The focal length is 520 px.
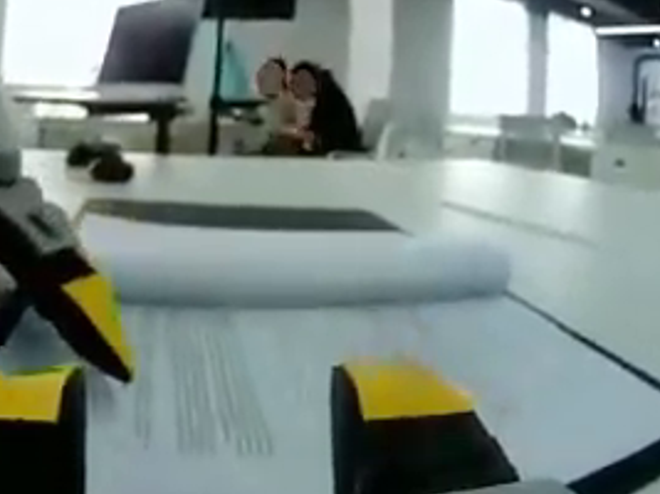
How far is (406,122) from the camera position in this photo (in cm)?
461.6

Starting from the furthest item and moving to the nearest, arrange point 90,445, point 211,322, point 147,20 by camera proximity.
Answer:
point 147,20 > point 211,322 > point 90,445

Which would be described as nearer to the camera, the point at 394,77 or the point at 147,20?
the point at 147,20

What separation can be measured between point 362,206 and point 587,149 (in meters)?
2.679

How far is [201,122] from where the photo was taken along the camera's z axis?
2.244 meters

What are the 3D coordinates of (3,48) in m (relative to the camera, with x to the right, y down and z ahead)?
(-2.814, -1.662, 3.669)

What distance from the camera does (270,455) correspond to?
0.175 meters

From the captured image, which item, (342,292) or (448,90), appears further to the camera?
(448,90)

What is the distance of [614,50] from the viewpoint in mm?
5620

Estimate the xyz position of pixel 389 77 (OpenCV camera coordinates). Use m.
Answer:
(0.553, -1.448, 4.425)

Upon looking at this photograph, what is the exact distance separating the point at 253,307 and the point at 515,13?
613.9 cm

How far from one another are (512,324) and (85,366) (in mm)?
237

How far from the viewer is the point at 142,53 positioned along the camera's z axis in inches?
42.66

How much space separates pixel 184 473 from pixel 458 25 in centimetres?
567.1

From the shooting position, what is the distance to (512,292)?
1.199 ft

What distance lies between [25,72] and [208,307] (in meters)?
4.612

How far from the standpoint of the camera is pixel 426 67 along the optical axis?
15.145ft

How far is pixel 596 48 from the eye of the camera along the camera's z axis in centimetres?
584.8

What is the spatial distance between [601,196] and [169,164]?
0.777 m

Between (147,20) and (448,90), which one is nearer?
(147,20)

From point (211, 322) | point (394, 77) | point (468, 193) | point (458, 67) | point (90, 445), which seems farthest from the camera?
point (458, 67)

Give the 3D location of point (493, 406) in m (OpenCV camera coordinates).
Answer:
(0.074, 0.072, 0.218)

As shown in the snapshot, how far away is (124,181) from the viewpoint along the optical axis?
25.84 inches
